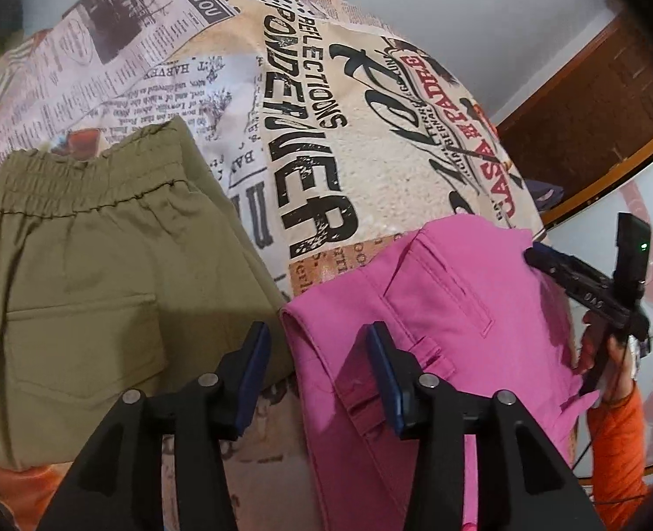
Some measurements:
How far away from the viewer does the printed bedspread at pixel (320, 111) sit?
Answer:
Maybe 21.2 cm.
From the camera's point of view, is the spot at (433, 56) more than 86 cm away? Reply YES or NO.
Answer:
YES
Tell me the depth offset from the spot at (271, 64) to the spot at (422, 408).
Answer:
Close to -13.4 cm.
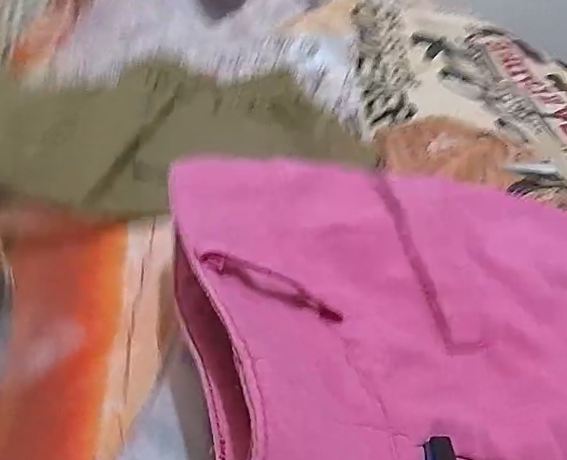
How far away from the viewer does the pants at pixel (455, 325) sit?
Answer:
Maybe 17.4 cm.
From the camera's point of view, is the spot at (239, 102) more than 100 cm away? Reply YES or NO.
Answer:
NO
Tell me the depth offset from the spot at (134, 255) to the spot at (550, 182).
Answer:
Close to 6.3 cm.
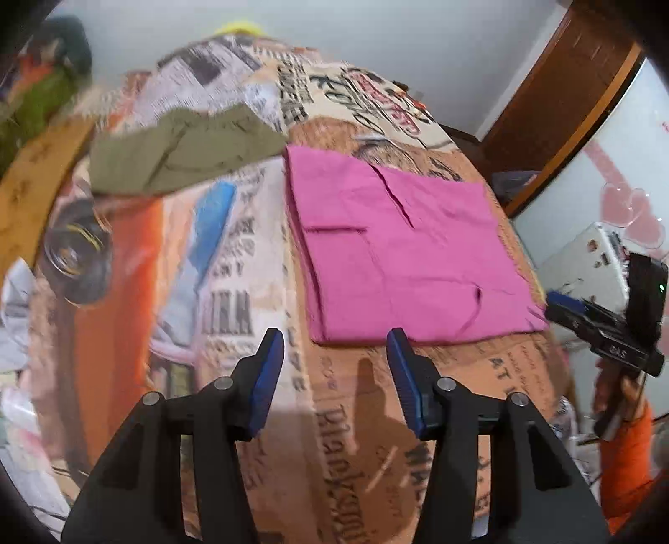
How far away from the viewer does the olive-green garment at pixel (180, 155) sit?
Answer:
Maybe 30.6 cm.
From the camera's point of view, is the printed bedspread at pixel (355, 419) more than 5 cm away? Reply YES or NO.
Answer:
YES
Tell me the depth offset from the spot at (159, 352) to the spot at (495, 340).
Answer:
Close to 2.8 cm.
